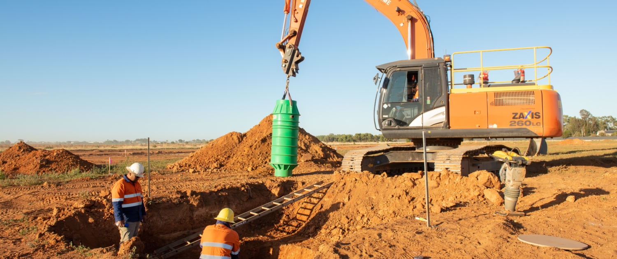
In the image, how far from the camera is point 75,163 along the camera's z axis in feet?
46.8

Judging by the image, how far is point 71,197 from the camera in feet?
26.3

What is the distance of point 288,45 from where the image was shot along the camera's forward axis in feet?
33.2

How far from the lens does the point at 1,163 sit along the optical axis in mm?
14094

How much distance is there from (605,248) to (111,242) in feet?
25.8

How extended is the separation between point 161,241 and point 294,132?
4.91 meters

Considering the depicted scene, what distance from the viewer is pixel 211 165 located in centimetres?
1475

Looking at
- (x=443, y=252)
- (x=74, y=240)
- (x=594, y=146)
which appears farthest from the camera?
(x=594, y=146)

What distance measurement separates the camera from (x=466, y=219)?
20.6 feet

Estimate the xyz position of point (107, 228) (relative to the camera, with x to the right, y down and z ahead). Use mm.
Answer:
(-3832, 1890, 7105)

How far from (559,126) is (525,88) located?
1136 mm

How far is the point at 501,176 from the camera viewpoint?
273 inches

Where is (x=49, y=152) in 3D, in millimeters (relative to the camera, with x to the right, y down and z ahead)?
(-10374, 930, 14875)

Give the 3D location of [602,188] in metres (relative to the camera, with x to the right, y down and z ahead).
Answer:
(6.84, 1.37, 8.65)

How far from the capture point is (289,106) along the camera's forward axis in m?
11.1

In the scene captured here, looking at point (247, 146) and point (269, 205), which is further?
point (247, 146)

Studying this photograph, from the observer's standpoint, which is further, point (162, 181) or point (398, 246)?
point (162, 181)

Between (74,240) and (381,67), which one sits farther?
(381,67)

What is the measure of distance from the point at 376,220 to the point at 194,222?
3961 millimetres

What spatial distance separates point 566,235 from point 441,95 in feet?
14.7

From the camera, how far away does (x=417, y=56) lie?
1016cm

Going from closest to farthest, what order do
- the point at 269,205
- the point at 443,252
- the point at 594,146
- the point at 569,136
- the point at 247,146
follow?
the point at 443,252 → the point at 269,205 → the point at 247,146 → the point at 594,146 → the point at 569,136

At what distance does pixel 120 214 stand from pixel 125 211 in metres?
0.15
